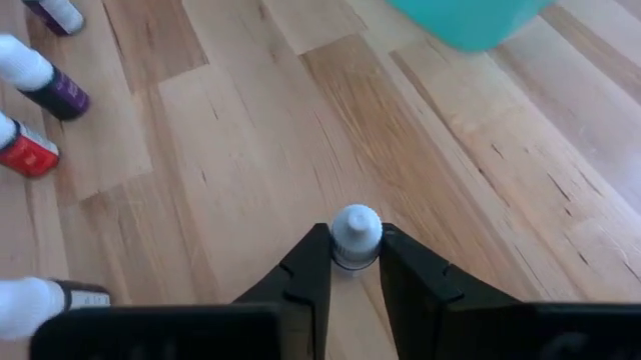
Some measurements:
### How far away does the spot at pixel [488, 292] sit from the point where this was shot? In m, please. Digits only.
0.061

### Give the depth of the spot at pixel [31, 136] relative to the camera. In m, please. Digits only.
0.139

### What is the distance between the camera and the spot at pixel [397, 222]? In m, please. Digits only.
0.137

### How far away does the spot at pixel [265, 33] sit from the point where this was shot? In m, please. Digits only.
0.185

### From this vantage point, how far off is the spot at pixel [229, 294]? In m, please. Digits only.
0.127

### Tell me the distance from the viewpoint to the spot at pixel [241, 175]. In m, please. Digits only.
0.148

